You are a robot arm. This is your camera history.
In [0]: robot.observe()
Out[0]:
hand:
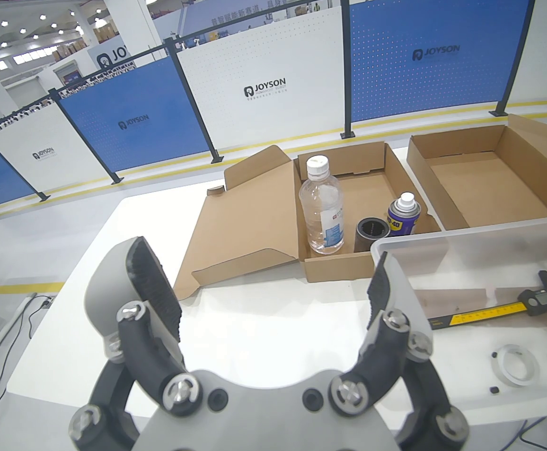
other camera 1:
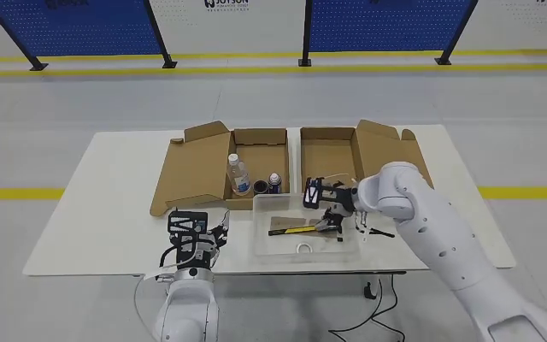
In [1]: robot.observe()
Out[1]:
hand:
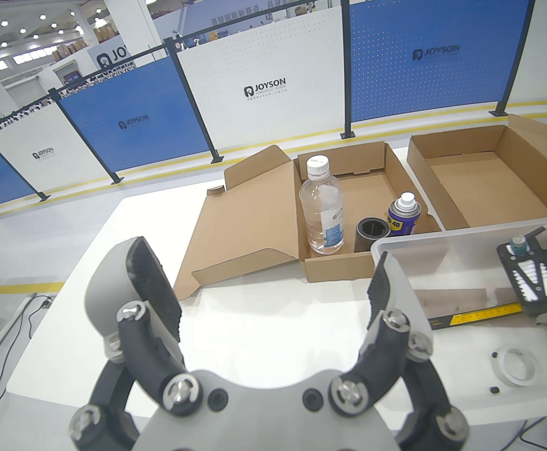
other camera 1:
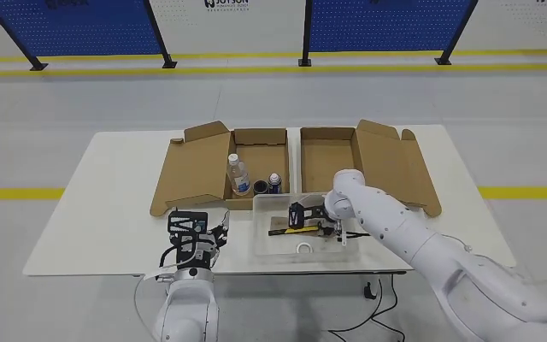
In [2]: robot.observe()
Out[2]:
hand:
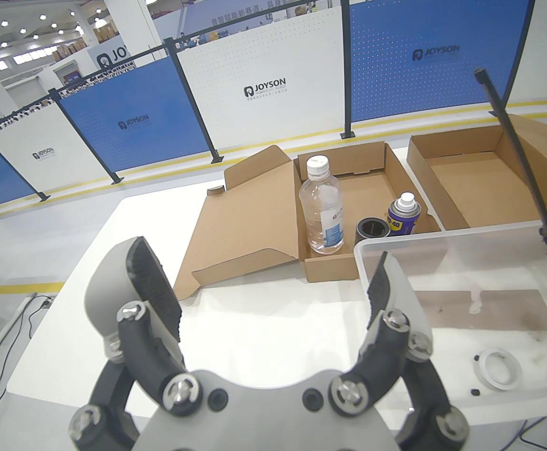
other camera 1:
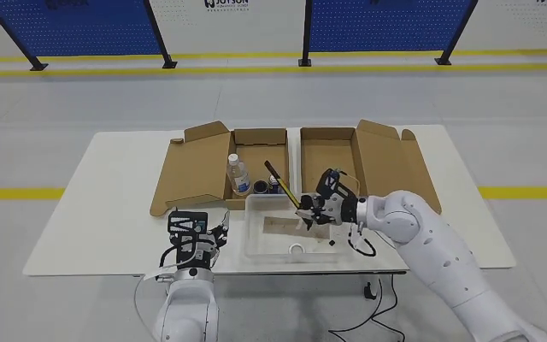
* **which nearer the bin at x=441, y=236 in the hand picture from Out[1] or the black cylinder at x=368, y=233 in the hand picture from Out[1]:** The bin
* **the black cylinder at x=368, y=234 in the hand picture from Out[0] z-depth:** 0.38 m
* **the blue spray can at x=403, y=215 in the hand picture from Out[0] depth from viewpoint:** 0.34 m
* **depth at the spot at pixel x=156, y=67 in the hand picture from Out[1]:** 2.12 m
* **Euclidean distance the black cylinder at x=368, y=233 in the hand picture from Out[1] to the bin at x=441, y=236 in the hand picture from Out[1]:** 0.10 m
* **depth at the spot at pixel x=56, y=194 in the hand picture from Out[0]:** 3.27 m
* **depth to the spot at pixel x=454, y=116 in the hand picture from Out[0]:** 2.21 m
